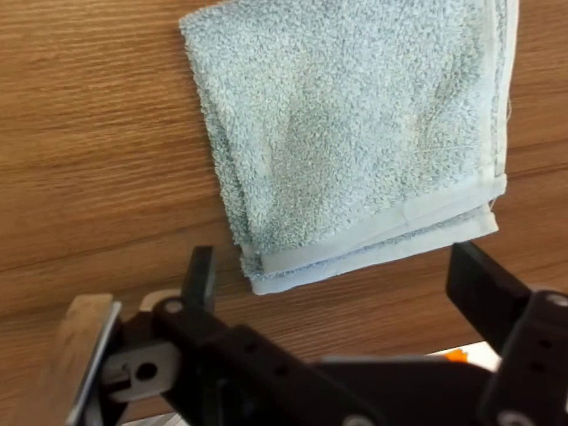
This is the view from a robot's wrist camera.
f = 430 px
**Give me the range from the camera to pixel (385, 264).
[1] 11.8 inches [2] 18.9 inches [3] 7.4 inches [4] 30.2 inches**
1

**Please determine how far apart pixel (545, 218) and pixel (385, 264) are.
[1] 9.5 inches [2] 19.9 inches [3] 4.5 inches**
3

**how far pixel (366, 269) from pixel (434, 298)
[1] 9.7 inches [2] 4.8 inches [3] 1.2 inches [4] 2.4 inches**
4

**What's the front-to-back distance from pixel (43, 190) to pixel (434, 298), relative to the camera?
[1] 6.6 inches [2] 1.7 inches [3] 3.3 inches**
3

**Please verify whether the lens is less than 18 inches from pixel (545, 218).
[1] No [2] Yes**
2

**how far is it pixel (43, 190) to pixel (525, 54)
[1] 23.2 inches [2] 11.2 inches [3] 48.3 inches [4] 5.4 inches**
2

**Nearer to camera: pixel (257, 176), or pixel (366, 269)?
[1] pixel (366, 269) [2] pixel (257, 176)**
2

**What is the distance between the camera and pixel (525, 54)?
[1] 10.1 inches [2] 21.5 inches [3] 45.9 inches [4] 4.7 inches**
1

